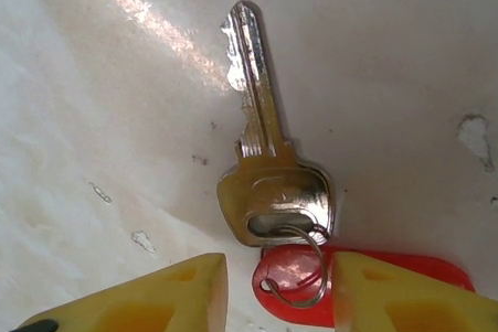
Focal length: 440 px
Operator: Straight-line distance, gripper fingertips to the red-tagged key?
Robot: ~0.006m
